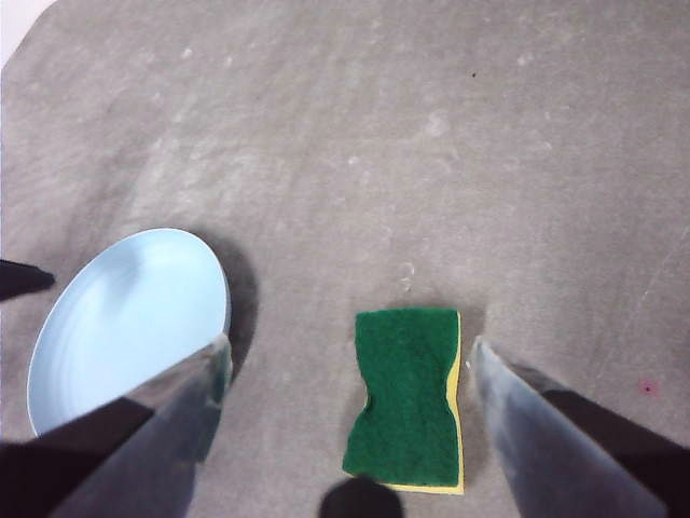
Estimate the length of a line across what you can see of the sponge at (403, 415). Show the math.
True size ~ 10.3 cm
Opposite edges: (403, 308), (403, 490)
Size in pixels = 490 - 308 = 182 px
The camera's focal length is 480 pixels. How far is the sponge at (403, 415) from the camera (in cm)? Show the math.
Depth = focal length * true size / size in pixels = 480 * 10.3 / 182 = 27.2 cm
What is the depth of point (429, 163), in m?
0.39
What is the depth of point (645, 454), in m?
0.07
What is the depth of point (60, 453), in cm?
6.6
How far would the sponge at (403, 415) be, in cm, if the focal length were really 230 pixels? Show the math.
Depth = focal length * true size / size in pixels = 230 * 10.3 / 182 = 13.0 cm
